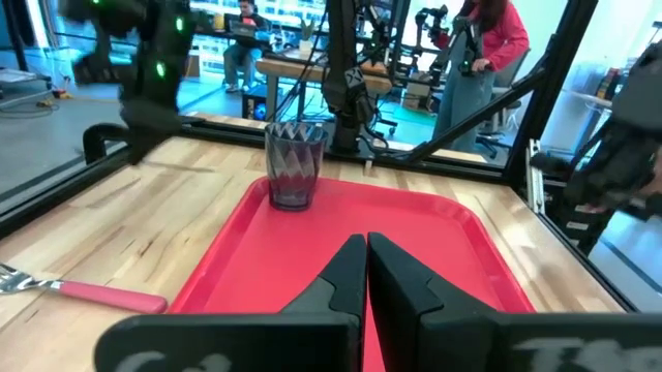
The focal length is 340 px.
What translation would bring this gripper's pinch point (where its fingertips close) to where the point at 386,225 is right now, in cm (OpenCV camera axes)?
(6.8, 3.5, 39.4)

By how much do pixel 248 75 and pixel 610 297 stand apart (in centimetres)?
388.8

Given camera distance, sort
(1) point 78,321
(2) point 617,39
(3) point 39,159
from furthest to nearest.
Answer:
(2) point 617,39, (3) point 39,159, (1) point 78,321

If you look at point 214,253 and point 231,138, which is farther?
point 231,138

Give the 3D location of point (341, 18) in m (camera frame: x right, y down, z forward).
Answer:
(0.013, -0.290, 0.564)

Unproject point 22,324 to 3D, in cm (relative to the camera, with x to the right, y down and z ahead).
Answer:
(-26.1, 11.3, 27.8)

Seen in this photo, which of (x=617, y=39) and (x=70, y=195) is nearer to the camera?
(x=70, y=195)

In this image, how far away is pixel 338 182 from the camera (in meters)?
0.567

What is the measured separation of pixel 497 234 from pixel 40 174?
254.9cm

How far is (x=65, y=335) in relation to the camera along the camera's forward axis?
0.275m

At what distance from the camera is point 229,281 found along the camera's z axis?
1.160ft

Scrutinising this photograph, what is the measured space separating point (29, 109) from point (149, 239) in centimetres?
360.6

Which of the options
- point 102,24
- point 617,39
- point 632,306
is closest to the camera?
point 102,24

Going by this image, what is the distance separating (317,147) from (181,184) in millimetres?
231

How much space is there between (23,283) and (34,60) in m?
4.586

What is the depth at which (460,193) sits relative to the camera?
2.124 feet

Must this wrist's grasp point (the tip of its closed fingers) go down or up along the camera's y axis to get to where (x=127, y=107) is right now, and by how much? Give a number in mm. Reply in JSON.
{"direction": "up", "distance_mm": 108}

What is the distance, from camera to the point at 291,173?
46.2 cm

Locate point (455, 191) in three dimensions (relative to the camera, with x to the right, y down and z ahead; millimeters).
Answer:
(237, 4, 653)

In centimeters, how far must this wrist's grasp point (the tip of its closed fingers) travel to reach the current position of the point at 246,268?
29.5

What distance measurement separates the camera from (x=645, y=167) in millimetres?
369

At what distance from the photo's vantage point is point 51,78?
3259 mm

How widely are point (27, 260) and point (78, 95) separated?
13.068ft

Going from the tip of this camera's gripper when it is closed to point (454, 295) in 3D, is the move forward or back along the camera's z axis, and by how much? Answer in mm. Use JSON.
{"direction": "back", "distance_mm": 45}

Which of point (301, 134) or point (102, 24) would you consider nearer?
point (102, 24)

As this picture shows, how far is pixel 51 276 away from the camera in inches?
12.84

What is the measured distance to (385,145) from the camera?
0.751 metres
